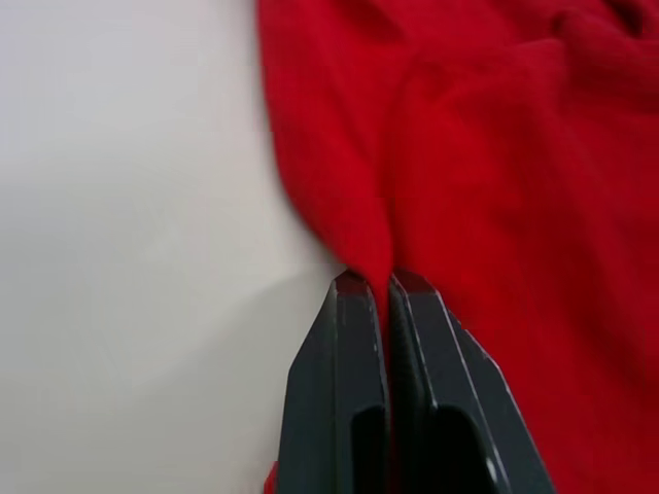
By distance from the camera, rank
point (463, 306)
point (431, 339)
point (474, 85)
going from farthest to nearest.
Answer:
point (474, 85) > point (463, 306) > point (431, 339)

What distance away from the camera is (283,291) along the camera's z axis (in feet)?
0.35

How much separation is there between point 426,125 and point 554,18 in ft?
0.28

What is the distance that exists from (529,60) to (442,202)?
0.237 ft

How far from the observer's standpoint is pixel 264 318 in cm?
10.4

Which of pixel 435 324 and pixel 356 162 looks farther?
pixel 356 162

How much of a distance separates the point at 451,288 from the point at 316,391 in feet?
0.16

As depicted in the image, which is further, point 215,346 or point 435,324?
point 215,346

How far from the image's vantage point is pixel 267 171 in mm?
126

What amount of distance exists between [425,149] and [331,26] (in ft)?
0.20

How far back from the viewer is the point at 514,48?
0.15 metres

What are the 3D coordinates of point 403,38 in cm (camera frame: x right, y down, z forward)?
(2.7, -7.6, 14.6)

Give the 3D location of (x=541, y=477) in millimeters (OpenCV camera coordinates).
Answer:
(27, 30, 52)

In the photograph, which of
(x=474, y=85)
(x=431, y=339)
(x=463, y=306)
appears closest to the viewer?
(x=431, y=339)

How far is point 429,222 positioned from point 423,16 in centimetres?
9.6

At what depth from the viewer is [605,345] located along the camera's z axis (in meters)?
0.09

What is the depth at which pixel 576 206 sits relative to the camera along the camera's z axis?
0.11 metres

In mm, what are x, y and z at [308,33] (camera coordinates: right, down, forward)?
(-7, -72, 135)

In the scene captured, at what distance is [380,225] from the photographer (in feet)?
0.32

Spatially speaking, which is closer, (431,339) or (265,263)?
(431,339)

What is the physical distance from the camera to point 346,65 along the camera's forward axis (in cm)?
13.4

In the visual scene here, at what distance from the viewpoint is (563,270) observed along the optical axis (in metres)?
0.10

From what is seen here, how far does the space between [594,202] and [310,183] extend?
0.08 m
